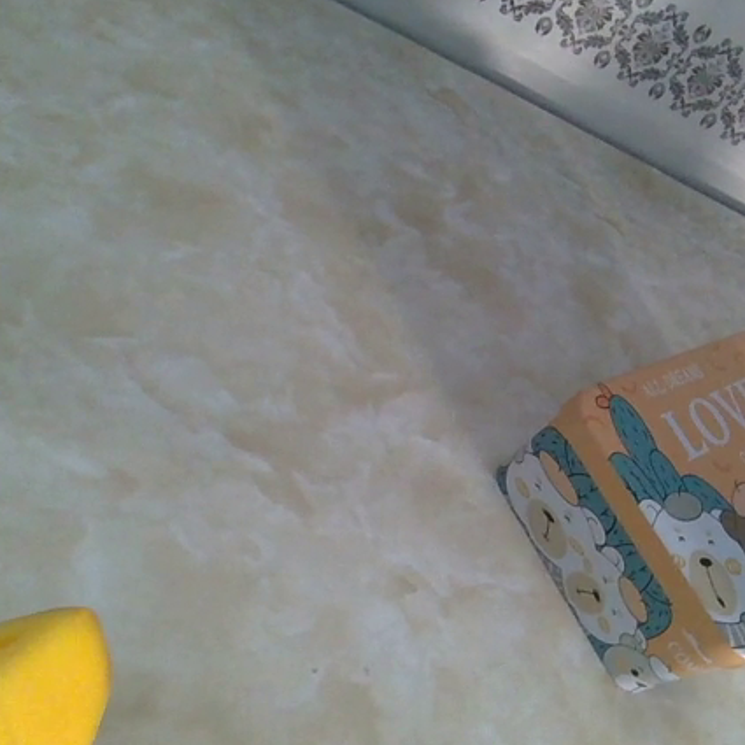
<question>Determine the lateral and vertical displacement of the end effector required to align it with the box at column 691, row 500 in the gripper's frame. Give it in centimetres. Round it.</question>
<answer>You'd move 11 cm right and 10 cm down.</answer>
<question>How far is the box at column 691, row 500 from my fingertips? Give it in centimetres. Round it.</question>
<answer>About 23 cm from the box at column 691, row 500.</answer>
